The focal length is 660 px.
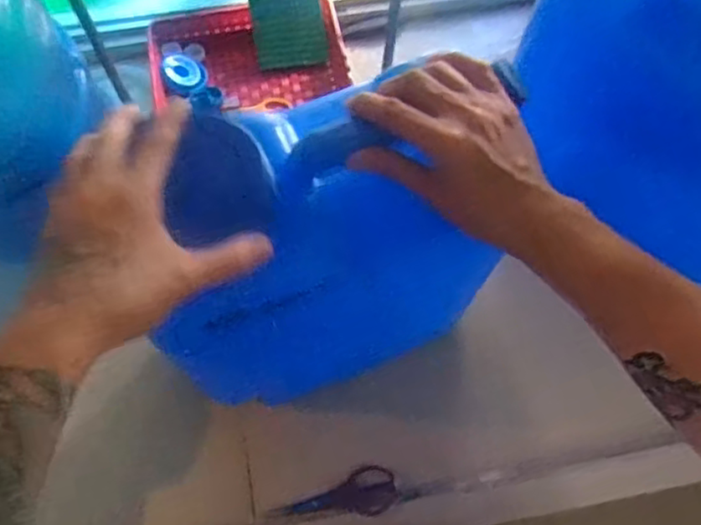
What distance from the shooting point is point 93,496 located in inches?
28.63

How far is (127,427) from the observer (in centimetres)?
74.8

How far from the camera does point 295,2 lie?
3.020 feet

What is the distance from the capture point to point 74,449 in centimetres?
72.7

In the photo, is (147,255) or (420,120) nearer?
(147,255)

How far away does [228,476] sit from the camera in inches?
30.21

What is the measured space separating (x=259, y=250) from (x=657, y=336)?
0.248 metres

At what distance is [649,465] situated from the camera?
2.383 ft

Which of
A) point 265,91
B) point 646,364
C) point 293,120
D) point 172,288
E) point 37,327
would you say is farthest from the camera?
point 265,91

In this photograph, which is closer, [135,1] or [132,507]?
[132,507]

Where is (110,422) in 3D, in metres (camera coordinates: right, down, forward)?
(-0.269, 0.179, 0.744)

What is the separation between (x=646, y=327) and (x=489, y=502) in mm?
428

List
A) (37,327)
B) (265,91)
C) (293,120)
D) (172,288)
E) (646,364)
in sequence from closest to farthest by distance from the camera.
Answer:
1. (37,327)
2. (172,288)
3. (646,364)
4. (293,120)
5. (265,91)

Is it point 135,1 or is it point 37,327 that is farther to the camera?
point 135,1

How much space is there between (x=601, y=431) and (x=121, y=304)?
59.0 centimetres

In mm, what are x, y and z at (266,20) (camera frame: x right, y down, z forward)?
(-117, -340, 930)

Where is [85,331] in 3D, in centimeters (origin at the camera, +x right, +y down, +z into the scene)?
(-13.5, 3.5, 34.0)

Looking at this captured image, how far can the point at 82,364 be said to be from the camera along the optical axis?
34.6 centimetres

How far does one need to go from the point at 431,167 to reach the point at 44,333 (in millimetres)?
247

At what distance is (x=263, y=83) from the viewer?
95.1 cm

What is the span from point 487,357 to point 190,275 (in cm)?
49.2

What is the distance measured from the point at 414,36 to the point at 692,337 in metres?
0.777

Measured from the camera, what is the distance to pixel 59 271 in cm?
34.0
